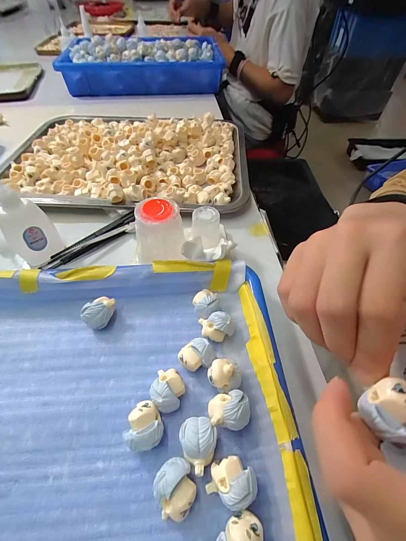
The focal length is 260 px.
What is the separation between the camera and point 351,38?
6.180ft

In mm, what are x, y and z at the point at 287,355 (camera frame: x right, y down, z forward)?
(72, 72, 222)

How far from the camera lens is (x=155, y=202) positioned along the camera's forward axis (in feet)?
0.77

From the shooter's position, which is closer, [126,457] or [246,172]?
[126,457]

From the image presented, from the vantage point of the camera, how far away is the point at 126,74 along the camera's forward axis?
564mm

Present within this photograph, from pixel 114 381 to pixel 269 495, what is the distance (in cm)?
12.7

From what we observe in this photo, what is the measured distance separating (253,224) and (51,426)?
276 mm

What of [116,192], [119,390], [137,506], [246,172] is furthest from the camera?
[246,172]

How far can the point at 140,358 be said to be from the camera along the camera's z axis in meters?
0.21

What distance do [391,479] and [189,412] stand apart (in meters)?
0.13

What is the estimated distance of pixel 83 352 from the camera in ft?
0.70

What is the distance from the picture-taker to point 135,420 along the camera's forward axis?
166mm

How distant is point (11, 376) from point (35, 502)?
0.287 ft

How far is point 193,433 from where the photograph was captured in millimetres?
161

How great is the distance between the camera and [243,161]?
378mm

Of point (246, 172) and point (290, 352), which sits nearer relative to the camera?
point (290, 352)

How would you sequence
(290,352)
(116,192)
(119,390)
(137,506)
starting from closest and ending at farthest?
(137,506) → (119,390) → (290,352) → (116,192)

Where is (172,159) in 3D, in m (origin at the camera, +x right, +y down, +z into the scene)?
(-0.047, -0.171, 0.401)

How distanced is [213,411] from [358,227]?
0.14 meters

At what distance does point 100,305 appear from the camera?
0.729 feet

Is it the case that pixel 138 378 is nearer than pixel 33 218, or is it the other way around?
pixel 138 378

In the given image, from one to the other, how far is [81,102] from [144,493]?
0.70m

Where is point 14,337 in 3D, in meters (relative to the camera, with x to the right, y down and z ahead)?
(-0.162, 0.058, 0.223)
